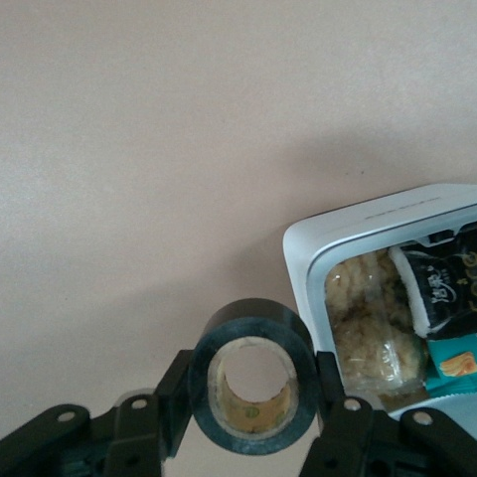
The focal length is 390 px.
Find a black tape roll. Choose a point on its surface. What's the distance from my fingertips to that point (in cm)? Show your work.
Where the fingertips would meet: at (255, 388), depth ≈ 16.4 cm
Black tape roll: at (243, 426), depth ≈ 14.6 cm
Ahead = object depth - fingertip depth = 14.6 - 16.4 = -1.8 cm
Right of the fingertips ≈ -0.3 cm
Down from the fingertips ≈ 0.8 cm
Straight-line distance = √(ahead² + right² + down²) = √((-1.8)² + (-0.3)² + 0.8²) = 2.0 cm
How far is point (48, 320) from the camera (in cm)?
29.4
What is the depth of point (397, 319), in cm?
23.0
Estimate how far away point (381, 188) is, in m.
0.309
